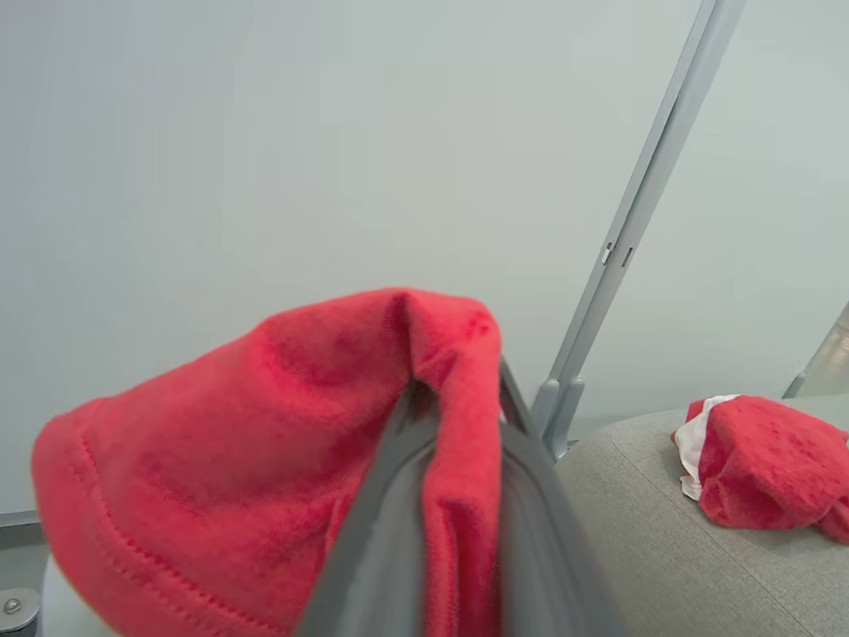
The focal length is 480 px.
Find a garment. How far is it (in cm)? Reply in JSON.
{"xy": [769, 460], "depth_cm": 42.4}
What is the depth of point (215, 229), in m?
0.479
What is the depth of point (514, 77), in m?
0.547
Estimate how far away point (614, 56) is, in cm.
59.6
